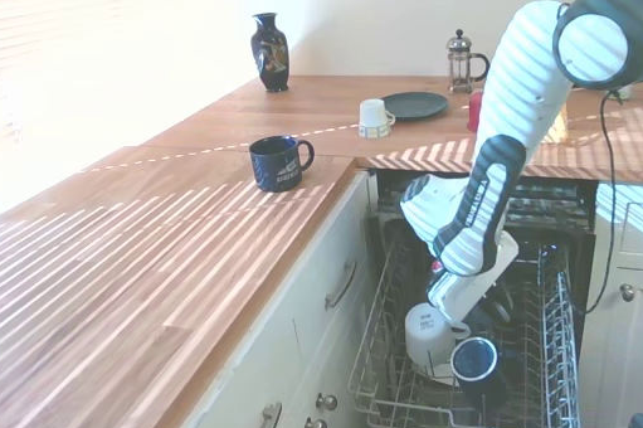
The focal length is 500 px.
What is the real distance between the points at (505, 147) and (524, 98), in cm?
6.9
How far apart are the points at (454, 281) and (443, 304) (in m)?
0.044
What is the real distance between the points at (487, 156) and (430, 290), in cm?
33.3
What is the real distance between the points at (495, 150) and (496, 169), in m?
0.028
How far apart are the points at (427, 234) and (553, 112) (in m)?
0.318
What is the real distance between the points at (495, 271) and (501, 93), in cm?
41.5
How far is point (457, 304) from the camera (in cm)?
89.9
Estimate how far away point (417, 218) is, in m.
0.848
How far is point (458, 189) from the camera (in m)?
0.826
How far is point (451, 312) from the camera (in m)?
0.893
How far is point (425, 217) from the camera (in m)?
0.842
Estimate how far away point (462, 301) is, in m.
0.904
